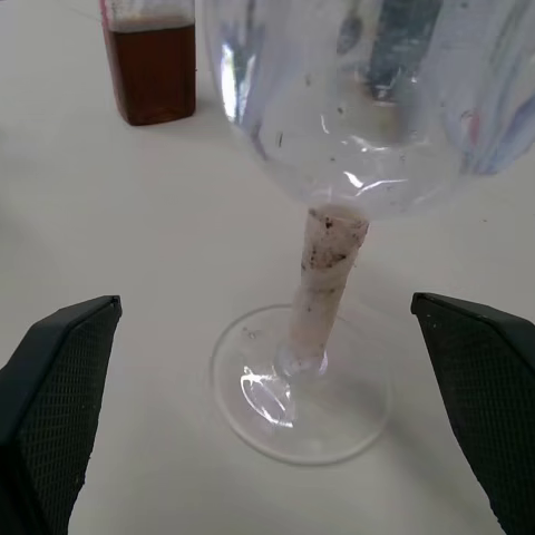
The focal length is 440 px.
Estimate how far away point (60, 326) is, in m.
0.075
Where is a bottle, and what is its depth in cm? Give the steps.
Position in the image: (148, 33)
Opposite edges: (109, 63), (195, 61)
Apparent size = √((195 - 109)² + (63 - 61)²) = 86 px
Real size ≈ 5.8 cm
Depth = focal length · real size / apparent size = 440 · 5.8 / 86 = 29.7 cm
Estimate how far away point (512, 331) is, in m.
0.073
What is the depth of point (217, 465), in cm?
13.9
